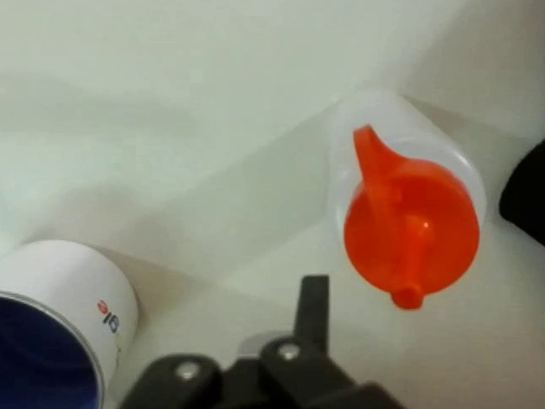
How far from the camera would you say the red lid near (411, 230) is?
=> about 17.6 centimetres
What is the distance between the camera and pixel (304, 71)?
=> about 34.5 centimetres
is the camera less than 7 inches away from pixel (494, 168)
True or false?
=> false
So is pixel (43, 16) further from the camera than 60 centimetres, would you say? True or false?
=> false
